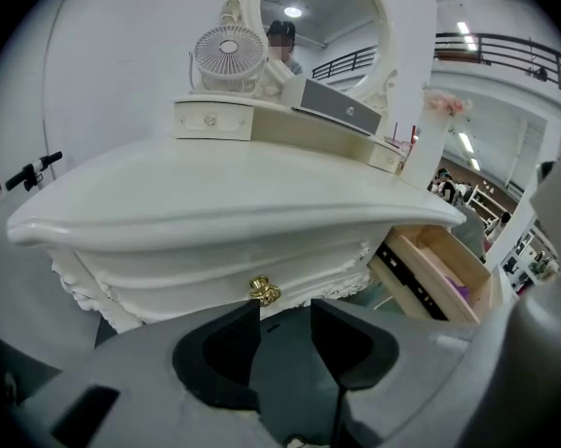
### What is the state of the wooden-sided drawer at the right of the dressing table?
The drawer is pulled open.

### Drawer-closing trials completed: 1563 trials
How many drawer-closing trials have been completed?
A total of 1563 trials have been completed.

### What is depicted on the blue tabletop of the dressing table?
The tabletop is white, not blue, and is plain.

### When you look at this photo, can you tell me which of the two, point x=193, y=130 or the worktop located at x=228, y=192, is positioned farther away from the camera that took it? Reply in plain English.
That would be point x=193, y=130.

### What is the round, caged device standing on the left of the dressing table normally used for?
Circulating air for cooling

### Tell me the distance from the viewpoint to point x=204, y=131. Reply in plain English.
It's roughly 0.266 m from the lens.

